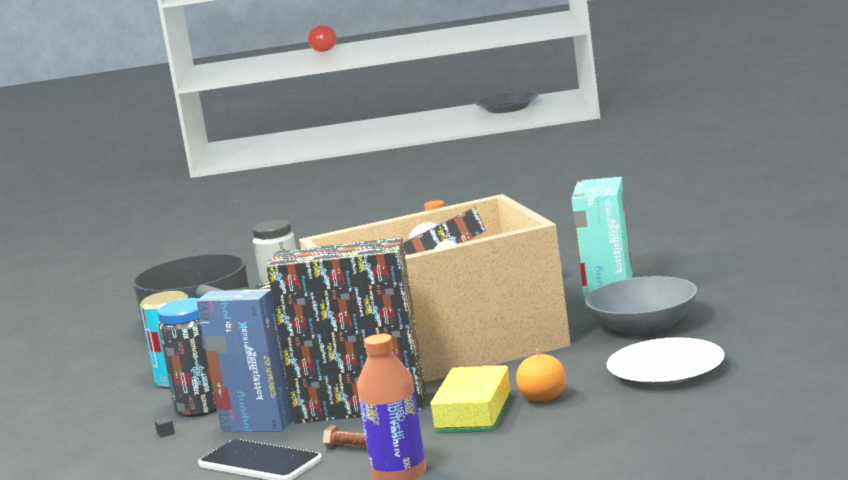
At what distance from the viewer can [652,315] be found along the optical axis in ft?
7.00

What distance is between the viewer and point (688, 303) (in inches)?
84.90

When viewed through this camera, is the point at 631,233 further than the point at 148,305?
Yes

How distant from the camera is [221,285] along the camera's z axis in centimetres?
238.2

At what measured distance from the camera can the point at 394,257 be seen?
1978mm

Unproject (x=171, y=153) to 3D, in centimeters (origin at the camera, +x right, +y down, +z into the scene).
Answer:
(-58.3, -20.0, 376.7)

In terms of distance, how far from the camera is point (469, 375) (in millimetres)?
2015

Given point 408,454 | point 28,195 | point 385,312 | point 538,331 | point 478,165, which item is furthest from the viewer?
point 28,195

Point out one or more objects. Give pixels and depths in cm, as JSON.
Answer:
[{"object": "phone", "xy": [260, 460], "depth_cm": 193.5}, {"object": "box", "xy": [601, 232], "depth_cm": 227.9}]

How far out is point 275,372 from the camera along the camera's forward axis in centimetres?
202.0

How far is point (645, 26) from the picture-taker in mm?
4506

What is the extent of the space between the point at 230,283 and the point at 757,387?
0.82 metres

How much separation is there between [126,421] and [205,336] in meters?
0.21

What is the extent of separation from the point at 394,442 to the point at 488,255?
377 millimetres

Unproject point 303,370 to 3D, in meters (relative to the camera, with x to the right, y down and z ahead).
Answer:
(-0.150, 0.162, 2.030)

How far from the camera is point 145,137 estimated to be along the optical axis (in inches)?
157.36

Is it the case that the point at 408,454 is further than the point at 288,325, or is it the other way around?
the point at 288,325

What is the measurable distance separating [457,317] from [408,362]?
13.3 cm
